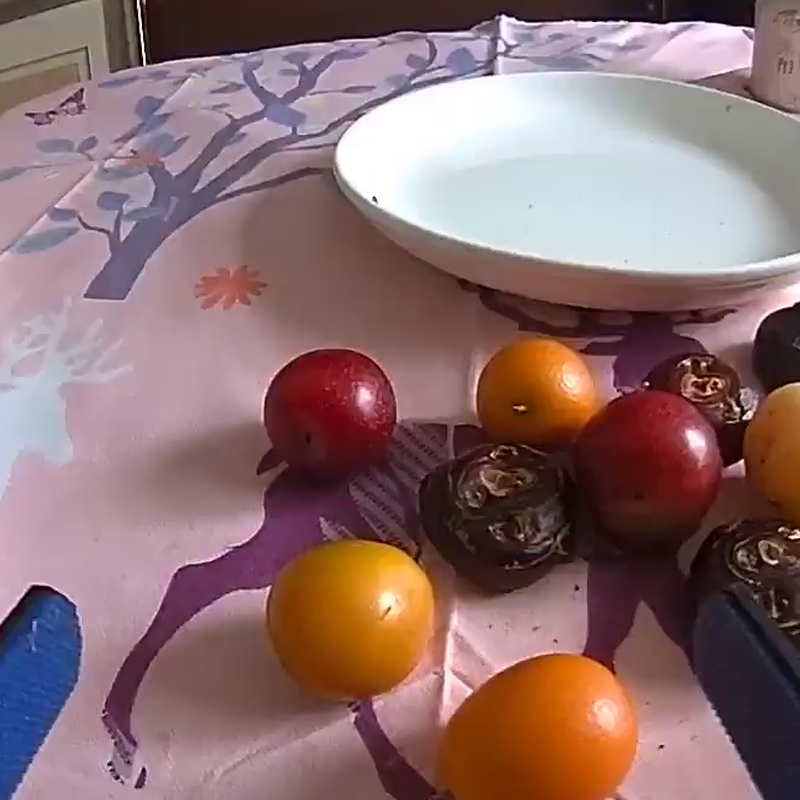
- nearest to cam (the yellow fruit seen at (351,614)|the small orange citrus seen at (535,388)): yellow fruit
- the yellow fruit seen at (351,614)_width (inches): 1.5
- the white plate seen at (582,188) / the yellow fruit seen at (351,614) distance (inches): 10.6
